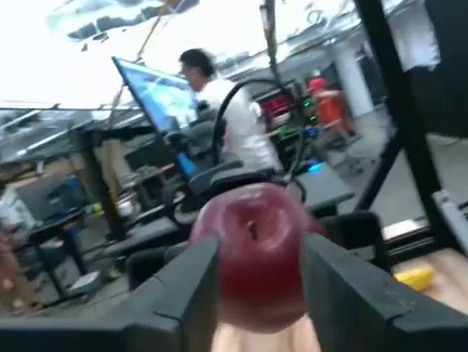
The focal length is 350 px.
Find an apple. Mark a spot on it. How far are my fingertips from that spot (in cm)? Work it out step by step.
Where the fingertips would meet: pixel (261, 246), depth ≈ 11.0 cm
Apple: pixel (258, 219), depth ≈ 14.7 cm
Ahead = object depth − fingertip depth = 14.7 − 11.0 = 3.7 cm
Right of the fingertips ≈ 0.2 cm
Down from the fingertips ≈ -0.5 cm
Straight-line distance = √(ahead² + right² + down²) = √(3.7² + 0.2² + (-0.5)²) = 3.7 cm
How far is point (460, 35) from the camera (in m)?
3.51
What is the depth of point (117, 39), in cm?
425.9
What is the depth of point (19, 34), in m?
3.67
